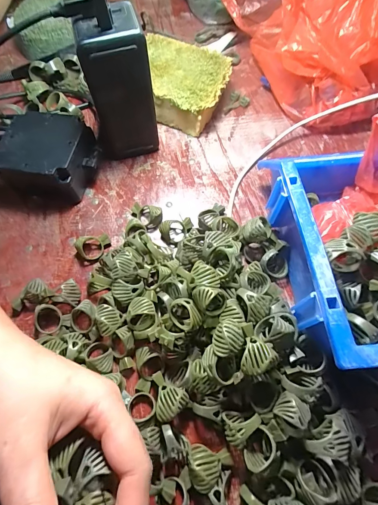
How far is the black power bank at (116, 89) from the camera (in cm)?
28.6
